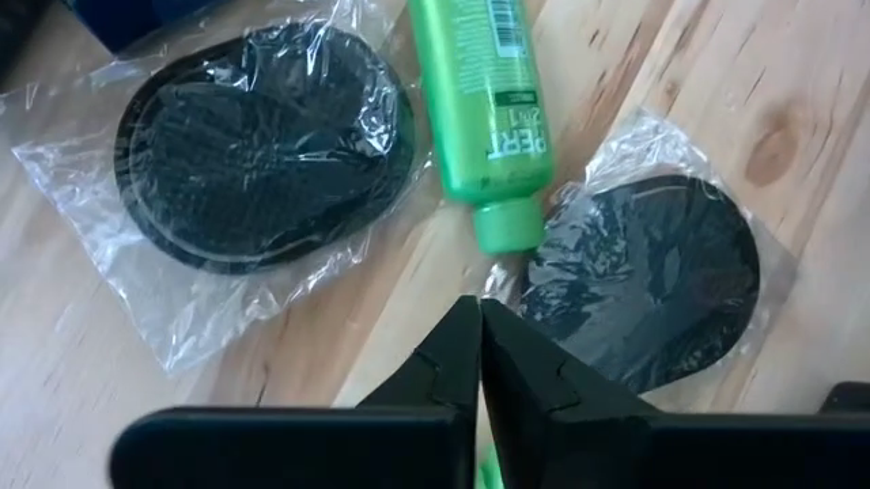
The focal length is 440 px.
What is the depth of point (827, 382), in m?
0.177
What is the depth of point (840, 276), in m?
0.178
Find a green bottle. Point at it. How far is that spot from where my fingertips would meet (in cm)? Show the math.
Where the fingertips would meet: at (478, 325), depth ~ 11.0 cm
Green bottle: at (494, 147), depth ~ 13.2 cm
Ahead = object depth - fingertip depth = 13.2 - 11.0 = 2.2 cm
Right of the fingertips ~ 0.7 cm
Down from the fingertips ~ -4.9 cm
Straight-line distance = sqrt(ahead**2 + right**2 + down**2) = sqrt(2.2**2 + 0.7**2 + (-4.9)**2) = 5.4 cm
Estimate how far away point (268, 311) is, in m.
0.146
